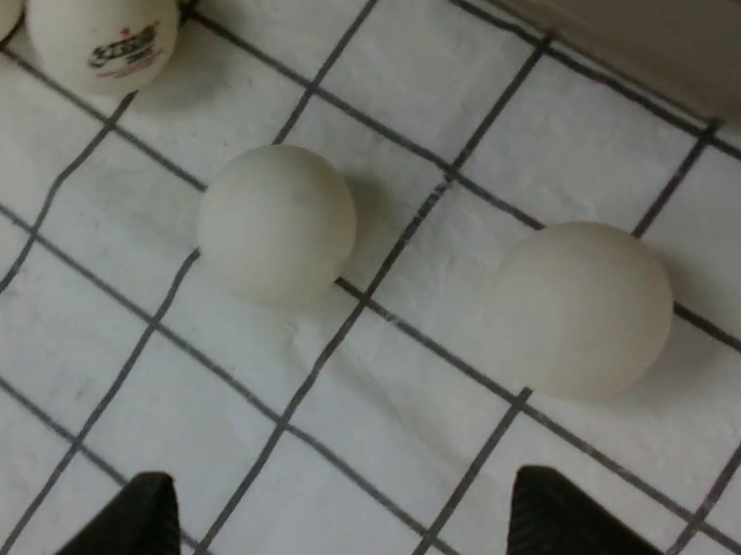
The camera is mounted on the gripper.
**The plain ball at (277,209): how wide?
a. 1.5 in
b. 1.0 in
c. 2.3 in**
a.

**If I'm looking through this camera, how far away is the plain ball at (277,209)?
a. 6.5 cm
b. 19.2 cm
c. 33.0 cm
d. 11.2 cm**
b.

